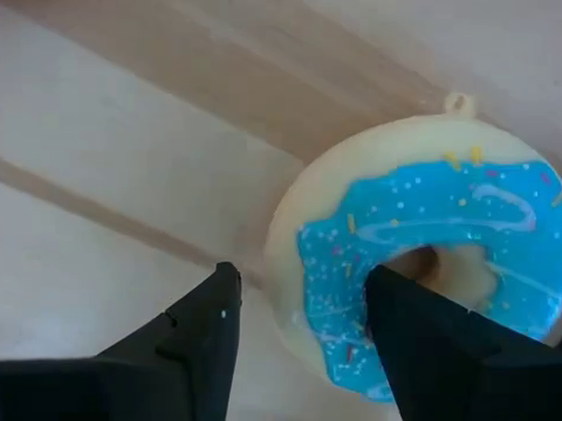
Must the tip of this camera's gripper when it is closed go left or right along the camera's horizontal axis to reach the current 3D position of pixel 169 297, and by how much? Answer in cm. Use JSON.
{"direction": "left", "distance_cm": 4.0}

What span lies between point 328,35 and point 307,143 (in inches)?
1.08

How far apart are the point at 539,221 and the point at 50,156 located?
4.85 inches

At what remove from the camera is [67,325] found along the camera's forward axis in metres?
0.11

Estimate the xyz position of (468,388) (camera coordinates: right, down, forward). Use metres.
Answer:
(0.030, 0.029, 0.062)

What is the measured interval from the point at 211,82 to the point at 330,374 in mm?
83

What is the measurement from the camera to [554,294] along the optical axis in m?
0.10

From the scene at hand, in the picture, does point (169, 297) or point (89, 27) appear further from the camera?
point (169, 297)

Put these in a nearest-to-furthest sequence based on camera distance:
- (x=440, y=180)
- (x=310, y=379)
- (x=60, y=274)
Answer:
(x=440, y=180)
(x=60, y=274)
(x=310, y=379)

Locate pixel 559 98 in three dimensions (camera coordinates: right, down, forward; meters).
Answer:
(0.078, -0.031, 0.109)

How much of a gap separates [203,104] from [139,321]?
0.07 m

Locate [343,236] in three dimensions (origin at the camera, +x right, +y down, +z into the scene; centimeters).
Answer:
(1.5, 0.6, 9.1)

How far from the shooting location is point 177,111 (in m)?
0.10

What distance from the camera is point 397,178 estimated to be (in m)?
0.09

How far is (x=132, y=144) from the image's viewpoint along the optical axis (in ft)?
0.33

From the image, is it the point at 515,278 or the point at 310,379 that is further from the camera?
the point at 310,379

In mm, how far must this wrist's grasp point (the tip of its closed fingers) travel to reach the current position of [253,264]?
16

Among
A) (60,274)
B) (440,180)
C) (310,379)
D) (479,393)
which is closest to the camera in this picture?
(479,393)

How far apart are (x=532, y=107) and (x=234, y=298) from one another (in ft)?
0.32

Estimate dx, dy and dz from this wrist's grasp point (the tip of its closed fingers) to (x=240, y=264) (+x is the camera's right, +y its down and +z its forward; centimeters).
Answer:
(-1.8, -0.3, 0.6)

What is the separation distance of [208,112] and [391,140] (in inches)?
1.82

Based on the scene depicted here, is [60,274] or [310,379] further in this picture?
[310,379]

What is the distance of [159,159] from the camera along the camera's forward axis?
4.00 inches

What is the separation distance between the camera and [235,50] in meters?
0.10

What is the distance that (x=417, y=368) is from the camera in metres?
0.08

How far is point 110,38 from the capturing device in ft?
0.30

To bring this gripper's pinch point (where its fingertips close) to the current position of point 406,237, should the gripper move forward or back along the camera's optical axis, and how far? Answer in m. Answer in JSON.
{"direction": "back", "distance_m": 0.018}
